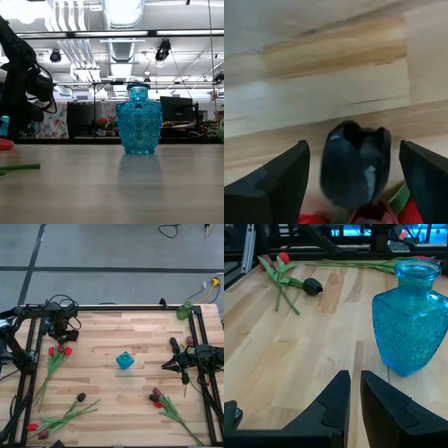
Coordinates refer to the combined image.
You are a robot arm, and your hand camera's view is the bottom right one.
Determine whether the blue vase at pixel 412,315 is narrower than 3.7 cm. no
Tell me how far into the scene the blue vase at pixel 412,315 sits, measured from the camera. 0.226 m
